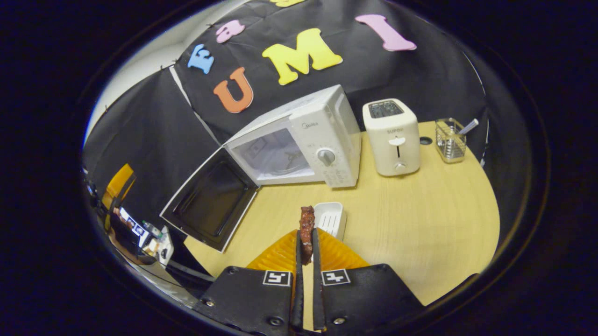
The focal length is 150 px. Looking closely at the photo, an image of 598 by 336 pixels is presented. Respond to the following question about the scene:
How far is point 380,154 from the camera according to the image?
31.4 centimetres

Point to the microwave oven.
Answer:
(299, 144)

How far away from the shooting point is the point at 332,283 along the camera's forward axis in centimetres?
5.4

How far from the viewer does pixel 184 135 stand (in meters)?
0.86

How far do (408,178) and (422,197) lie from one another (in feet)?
0.25

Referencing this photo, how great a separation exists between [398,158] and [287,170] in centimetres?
36.0

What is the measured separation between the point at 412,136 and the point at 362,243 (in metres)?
0.27

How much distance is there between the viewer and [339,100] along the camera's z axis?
1.178 feet

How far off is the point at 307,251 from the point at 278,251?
0.03 metres

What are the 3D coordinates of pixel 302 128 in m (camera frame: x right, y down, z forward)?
(0.003, -0.100, 0.299)

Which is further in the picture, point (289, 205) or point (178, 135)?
point (178, 135)

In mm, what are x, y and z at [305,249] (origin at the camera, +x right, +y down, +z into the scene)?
(4, 72, 107)

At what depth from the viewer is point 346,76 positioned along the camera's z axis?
1.713 ft

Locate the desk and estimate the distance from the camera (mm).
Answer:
[419,224], 210 mm

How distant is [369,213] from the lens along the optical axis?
0.30 meters

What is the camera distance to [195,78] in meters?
0.65

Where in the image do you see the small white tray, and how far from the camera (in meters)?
(329, 218), 0.330 meters

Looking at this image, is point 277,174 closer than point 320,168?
No

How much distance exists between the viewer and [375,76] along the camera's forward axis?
1.533 feet

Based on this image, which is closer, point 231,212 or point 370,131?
point 370,131
